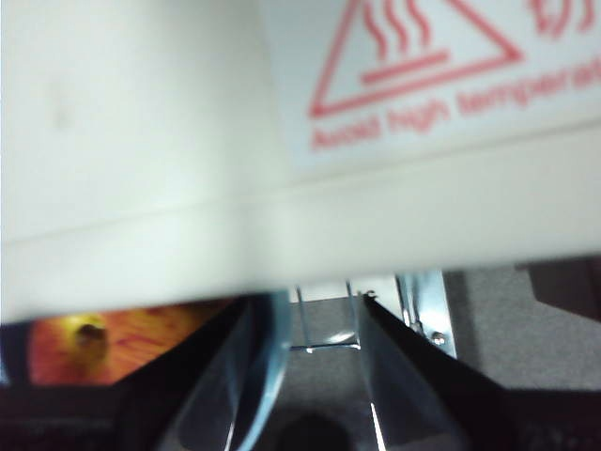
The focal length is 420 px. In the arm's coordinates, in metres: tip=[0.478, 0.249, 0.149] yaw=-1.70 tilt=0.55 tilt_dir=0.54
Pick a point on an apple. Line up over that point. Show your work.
Apple: pixel (86, 348)
Spot straight below the gripper: (374, 281)
Gap right in the picture: about -0.068 m
Gap up in the picture: about -0.014 m
Picture right, in the arm's axes = (cos(yaw), sin(yaw)) = (cos(-1.70), sin(-1.70)) = (-0.129, -0.992)
Picture up, in the arm's axes = (-sin(yaw), cos(yaw)) = (0.992, -0.129)
Move = gap right * picture right + gap up * picture up = -0.068 * (-0.129, -0.992) + (-0.014) * (0.992, -0.129) = (-0.005, 0.069) m
Target = tip + move = (0.478, 0.249) + (-0.005, 0.069) = (0.473, 0.318) m
Distance to move = sqrt((-0.005)^2 + 0.069^2) = 0.069 m
Lined up to begin with (within 0.02 m)? 0.069 >= 0.02, so no
